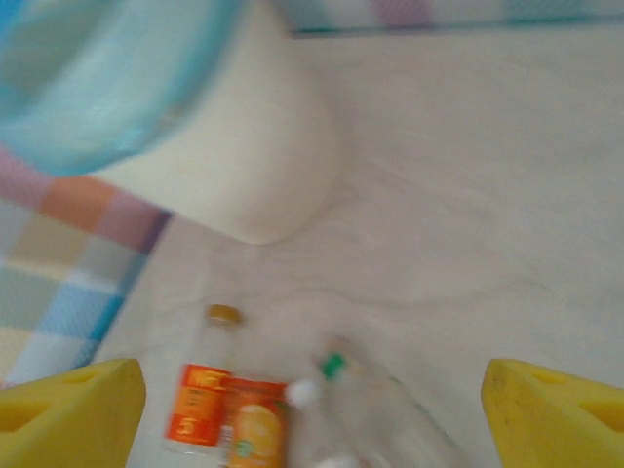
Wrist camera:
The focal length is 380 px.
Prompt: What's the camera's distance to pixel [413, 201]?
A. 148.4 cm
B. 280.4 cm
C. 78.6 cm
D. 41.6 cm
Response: D

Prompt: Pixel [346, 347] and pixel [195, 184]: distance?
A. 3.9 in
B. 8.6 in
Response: B

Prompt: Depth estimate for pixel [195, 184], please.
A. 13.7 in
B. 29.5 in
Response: A

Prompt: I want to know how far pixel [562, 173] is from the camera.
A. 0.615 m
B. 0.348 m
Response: B

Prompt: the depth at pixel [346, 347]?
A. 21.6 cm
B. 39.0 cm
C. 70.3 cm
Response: B

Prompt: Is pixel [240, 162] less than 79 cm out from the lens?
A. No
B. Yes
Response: B

